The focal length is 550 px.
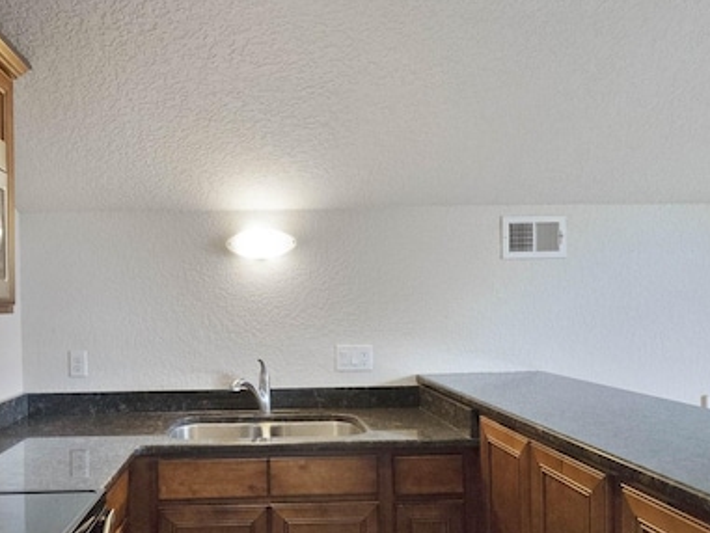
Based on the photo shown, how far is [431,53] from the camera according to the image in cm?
189

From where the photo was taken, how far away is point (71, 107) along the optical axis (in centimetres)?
182

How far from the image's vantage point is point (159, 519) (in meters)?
1.79

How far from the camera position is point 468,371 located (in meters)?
2.66

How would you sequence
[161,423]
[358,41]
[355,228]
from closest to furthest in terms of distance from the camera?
[358,41], [161,423], [355,228]

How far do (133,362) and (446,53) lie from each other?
1.76 metres

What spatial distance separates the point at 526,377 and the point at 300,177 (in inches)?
51.2

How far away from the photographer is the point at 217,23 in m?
1.66

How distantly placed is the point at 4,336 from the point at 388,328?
1.69 metres

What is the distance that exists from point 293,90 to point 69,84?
0.74 m

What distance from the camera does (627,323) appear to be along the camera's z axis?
2.85m

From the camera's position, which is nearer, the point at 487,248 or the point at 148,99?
the point at 148,99

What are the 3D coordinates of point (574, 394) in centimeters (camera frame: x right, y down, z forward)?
(75, 45, 205)

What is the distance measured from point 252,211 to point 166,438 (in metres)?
1.07

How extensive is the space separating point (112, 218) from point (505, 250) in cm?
182

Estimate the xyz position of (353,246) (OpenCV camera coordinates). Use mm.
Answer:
(-25, -84, 2603)

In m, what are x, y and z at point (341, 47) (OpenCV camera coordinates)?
(-0.06, -0.68, 1.81)

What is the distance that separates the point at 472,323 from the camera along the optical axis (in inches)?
106

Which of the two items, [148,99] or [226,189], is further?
[226,189]

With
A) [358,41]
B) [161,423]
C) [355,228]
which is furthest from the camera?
[355,228]

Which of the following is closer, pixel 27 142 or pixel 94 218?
pixel 27 142

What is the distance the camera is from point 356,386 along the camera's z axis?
2.55 metres

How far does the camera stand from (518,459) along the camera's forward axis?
1.68 m
